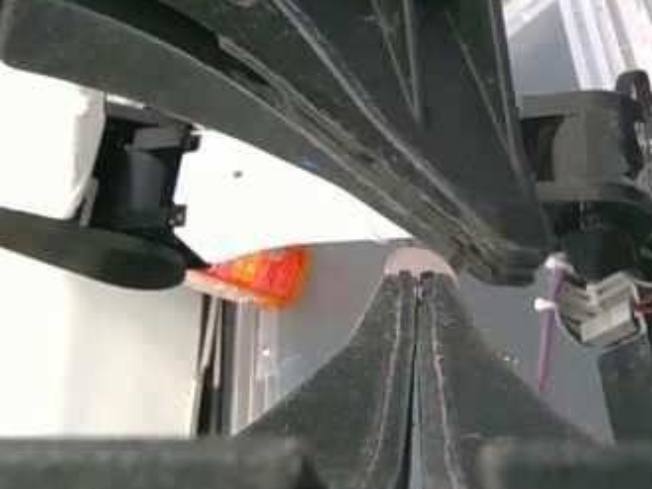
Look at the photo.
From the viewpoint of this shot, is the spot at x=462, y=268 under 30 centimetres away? Yes
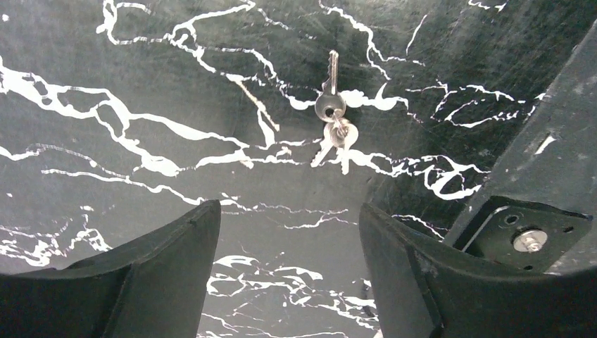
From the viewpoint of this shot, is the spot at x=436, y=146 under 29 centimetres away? Yes
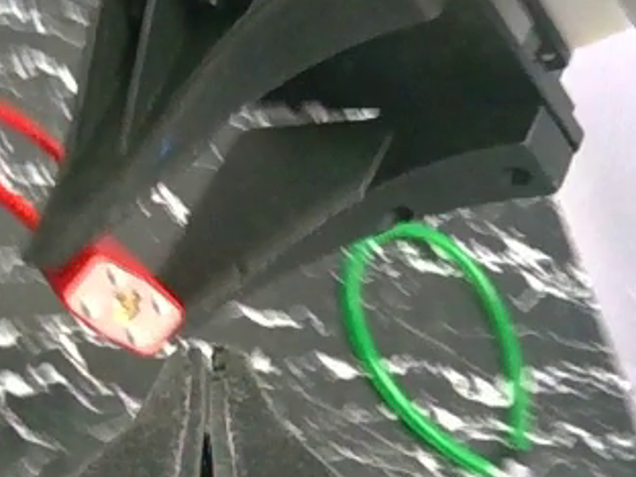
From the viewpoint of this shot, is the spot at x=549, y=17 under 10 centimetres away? No
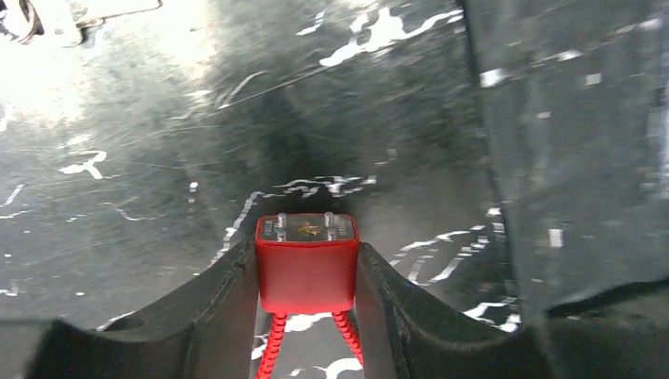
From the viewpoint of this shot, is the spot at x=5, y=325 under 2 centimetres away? No
